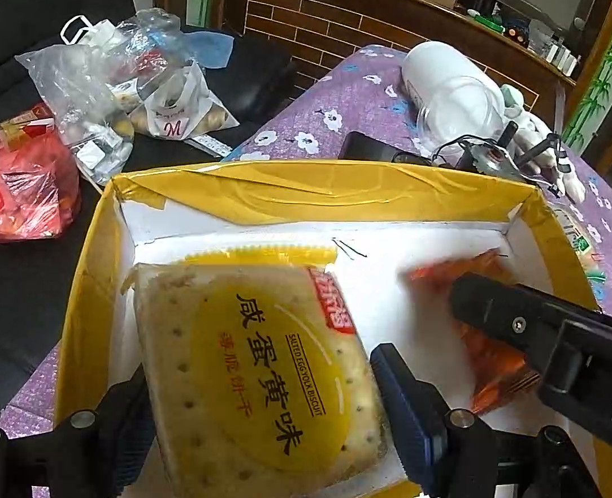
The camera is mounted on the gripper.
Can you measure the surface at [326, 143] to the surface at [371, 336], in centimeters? Approximately 15.3 centimeters.
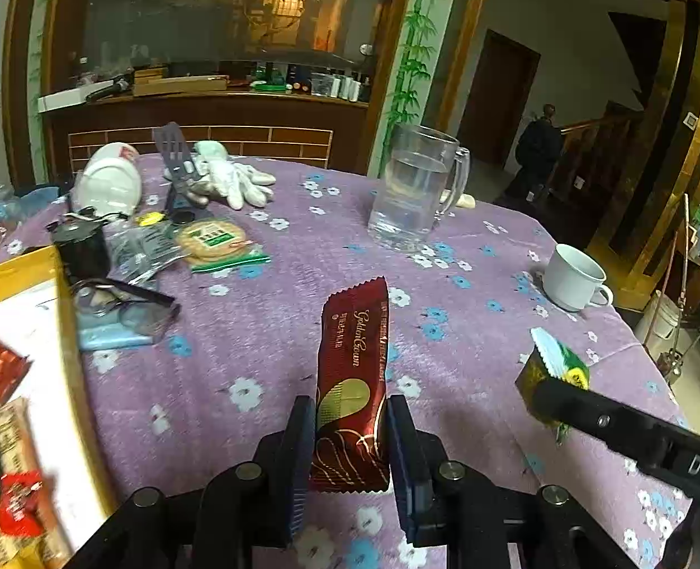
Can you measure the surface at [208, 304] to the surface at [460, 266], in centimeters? Approximately 30.4 centimeters.
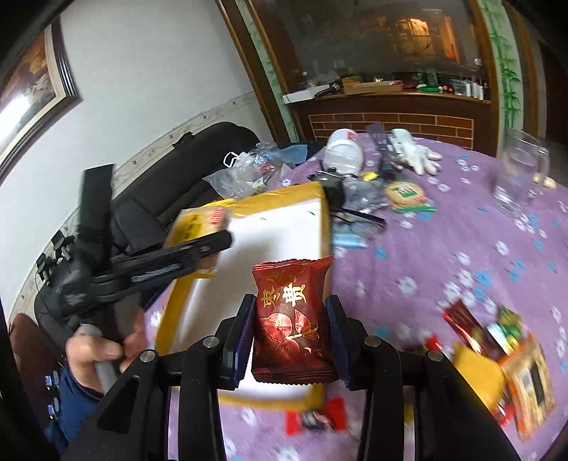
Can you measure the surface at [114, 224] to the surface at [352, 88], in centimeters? Approximately 141.3 centimeters.
